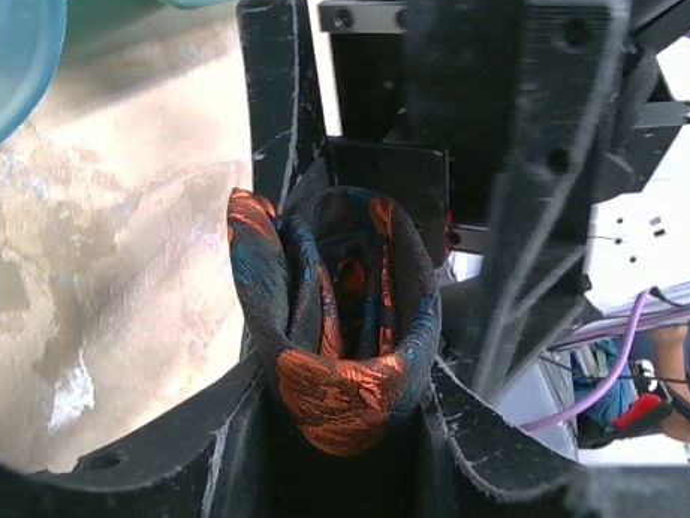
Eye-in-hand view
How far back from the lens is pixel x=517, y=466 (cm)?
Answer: From the viewpoint of this photo, pixel x=517, y=466 is 6.9 centimeters away.
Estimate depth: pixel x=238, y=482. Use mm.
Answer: Along the camera's viewing axis, pixel x=238, y=482 is 85 millimeters out.
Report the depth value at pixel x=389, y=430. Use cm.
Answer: Measured from the camera, pixel x=389, y=430 is 9.5 centimeters away.
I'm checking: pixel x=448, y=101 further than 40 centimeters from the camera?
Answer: no
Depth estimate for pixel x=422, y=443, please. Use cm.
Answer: Seen from the camera, pixel x=422, y=443 lies at a depth of 9.0 centimeters.
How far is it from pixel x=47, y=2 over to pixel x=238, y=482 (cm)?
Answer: Pixel x=47, y=2 and pixel x=238, y=482 sit about 12.8 centimeters from each other.
